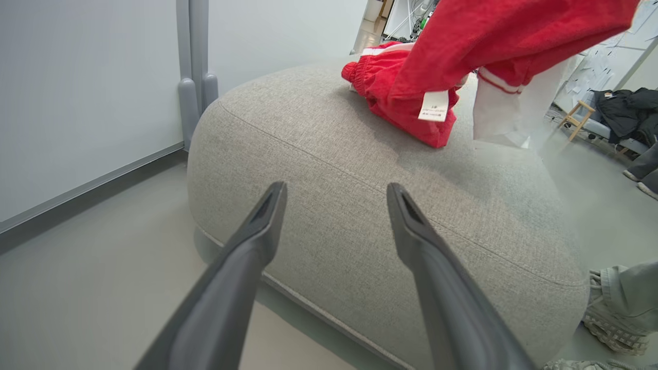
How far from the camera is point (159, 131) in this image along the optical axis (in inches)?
21.78

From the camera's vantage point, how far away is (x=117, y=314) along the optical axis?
0.377 m

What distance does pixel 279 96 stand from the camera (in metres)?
0.343

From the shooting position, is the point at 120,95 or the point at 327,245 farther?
the point at 120,95

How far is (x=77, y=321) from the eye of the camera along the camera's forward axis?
352mm

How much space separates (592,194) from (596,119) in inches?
45.40

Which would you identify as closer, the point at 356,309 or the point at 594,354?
the point at 356,309

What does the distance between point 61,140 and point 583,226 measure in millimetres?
1975

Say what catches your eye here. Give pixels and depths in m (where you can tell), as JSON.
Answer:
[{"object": "grey post", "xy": [193, 77], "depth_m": 0.573}, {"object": "trouser leg", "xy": [616, 288]}, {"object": "jersey", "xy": [504, 35], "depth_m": 0.207}, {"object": "seat", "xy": [360, 205], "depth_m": 0.273}]

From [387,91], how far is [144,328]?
19.62 inches

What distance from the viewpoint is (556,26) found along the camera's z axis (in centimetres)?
18.4

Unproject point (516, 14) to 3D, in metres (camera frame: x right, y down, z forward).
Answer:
(0.148, -0.129, 0.192)

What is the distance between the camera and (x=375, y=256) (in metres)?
0.273

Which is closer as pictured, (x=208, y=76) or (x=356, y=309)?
(x=356, y=309)

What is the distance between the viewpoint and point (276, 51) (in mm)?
780

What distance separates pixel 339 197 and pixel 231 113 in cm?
18.0

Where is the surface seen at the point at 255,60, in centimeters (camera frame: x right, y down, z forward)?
(-21.7, -33.6, 72.2)

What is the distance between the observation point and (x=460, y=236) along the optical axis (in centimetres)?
25.8
